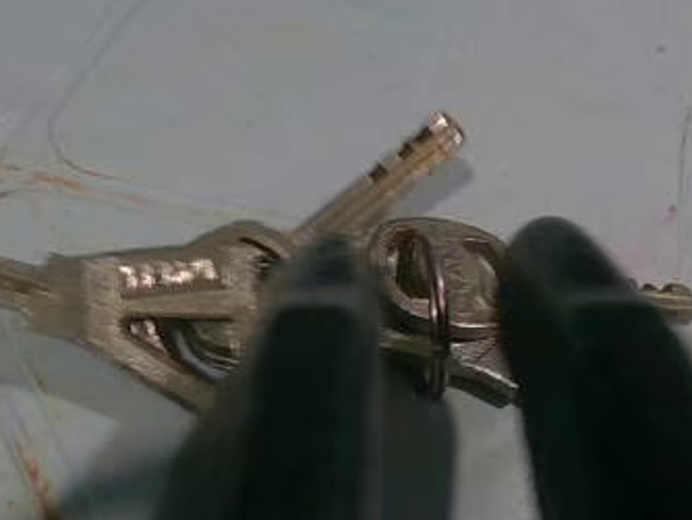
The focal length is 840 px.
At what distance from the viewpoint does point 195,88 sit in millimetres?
135

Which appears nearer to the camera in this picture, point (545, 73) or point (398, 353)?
point (398, 353)

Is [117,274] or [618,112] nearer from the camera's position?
[117,274]

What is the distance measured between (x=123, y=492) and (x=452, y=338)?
0.05 m

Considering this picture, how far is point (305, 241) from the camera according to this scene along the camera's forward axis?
0.12 meters

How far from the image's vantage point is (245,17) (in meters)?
0.15

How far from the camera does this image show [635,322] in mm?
78

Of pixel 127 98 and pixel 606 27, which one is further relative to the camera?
pixel 606 27

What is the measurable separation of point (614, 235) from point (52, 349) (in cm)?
8.6

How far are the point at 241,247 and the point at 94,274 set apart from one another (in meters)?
0.02

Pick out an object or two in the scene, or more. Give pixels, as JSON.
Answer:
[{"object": "key ring", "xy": [429, 270]}]

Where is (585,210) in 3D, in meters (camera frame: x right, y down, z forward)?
(0.039, -0.008, 0.137)

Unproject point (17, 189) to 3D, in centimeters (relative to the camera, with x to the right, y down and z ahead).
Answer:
(-4.5, -1.0, 11.8)

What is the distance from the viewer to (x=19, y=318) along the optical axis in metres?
0.11

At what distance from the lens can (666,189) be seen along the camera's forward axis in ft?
0.47

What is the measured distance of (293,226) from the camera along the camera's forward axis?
0.12 m

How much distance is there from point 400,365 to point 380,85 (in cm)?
5.0

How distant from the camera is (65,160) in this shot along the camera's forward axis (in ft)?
0.40
